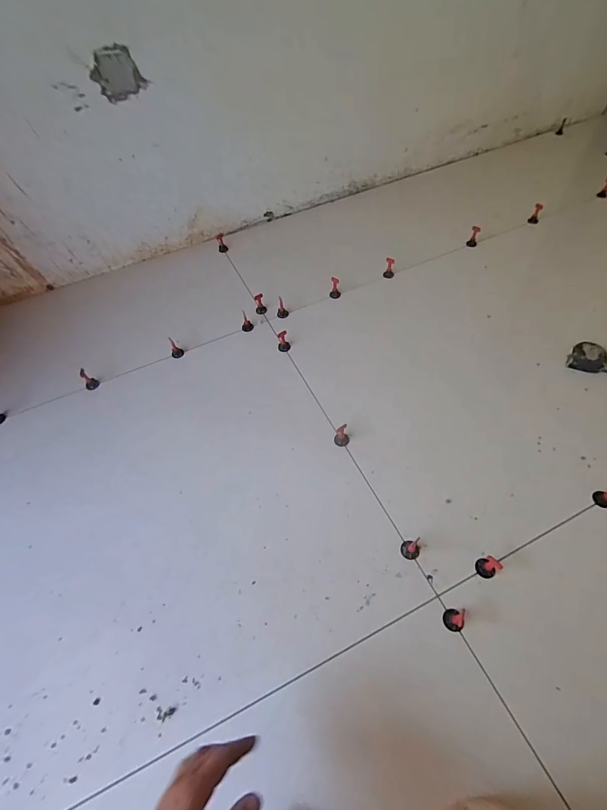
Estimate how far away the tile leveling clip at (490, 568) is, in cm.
60.3
